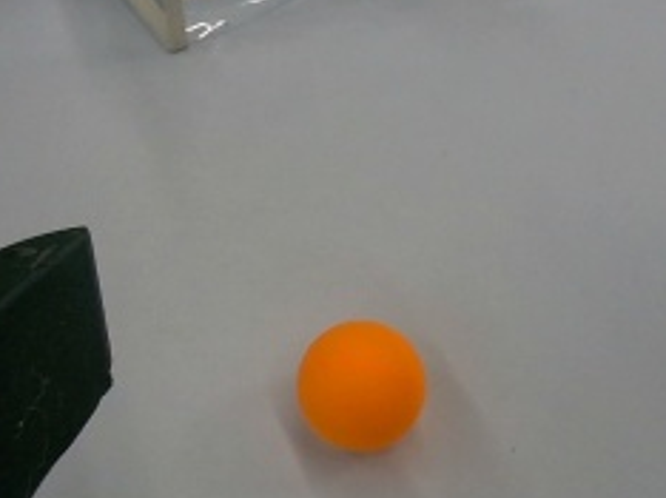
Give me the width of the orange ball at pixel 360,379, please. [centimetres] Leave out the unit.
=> 3.8
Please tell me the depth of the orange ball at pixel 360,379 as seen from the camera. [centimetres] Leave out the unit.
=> 18.2
